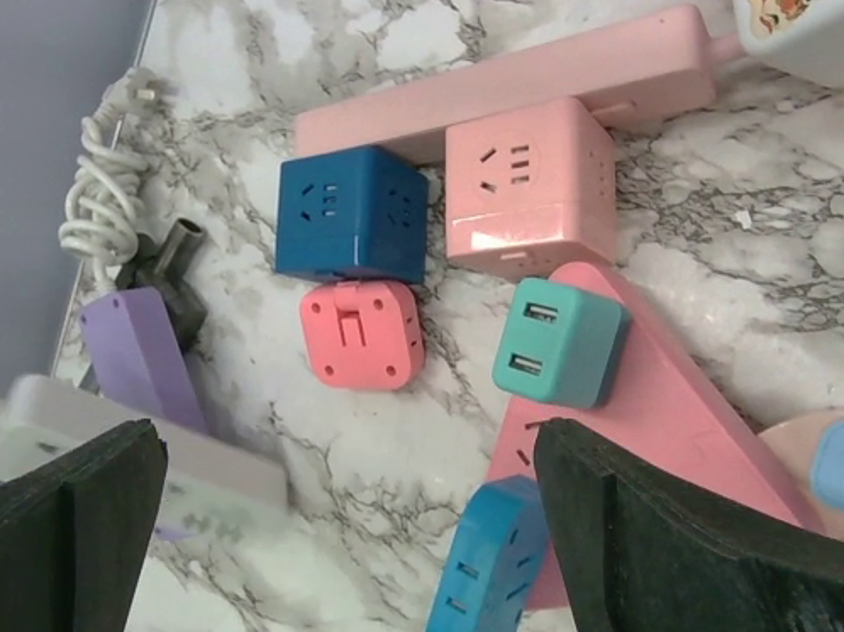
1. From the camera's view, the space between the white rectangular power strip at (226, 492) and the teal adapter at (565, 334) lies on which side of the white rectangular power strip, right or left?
Right
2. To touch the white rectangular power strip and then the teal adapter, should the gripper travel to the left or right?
Right
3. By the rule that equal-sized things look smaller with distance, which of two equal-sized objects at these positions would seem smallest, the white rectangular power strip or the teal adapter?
The white rectangular power strip
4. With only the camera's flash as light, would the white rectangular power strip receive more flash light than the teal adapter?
No
